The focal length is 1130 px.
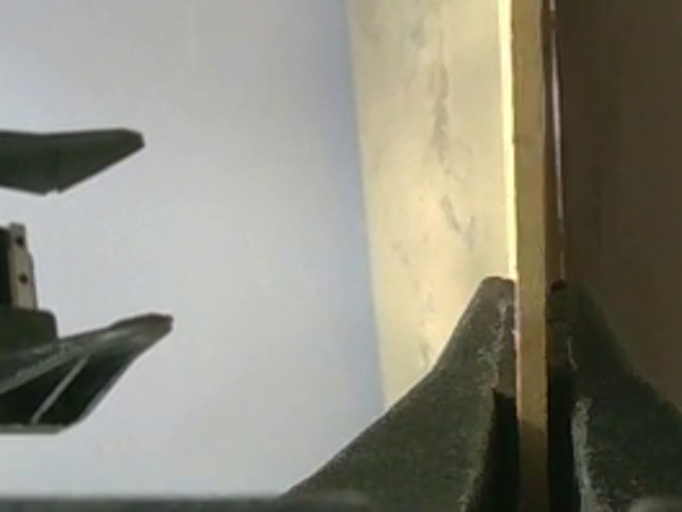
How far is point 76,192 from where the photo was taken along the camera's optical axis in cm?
90.0

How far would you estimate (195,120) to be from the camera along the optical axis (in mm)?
906

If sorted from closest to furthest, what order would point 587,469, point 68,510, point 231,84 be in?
point 68,510, point 587,469, point 231,84

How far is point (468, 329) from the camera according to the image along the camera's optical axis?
0.121 m

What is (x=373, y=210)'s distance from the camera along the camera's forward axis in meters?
0.850

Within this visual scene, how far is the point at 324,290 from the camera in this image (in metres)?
0.932

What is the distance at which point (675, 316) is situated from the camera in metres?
0.321

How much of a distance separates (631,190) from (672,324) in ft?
0.151

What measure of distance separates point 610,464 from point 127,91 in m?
0.847

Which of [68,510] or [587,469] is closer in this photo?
[68,510]

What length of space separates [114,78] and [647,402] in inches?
32.93

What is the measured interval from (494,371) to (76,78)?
2.715 feet

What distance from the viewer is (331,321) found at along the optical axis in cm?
93.5

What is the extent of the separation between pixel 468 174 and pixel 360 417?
435 millimetres

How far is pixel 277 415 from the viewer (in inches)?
36.88

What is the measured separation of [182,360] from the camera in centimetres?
92.4

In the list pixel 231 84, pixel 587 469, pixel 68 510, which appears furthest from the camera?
pixel 231 84

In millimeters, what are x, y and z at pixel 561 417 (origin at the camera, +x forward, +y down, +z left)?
(95, 14, -19)

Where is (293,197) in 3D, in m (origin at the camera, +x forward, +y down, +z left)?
(0.921, -0.047, 0.034)

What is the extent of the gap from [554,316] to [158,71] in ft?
2.653

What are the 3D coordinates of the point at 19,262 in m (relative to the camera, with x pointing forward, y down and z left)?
(0.592, 0.002, 0.155)

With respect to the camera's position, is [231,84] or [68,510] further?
[231,84]
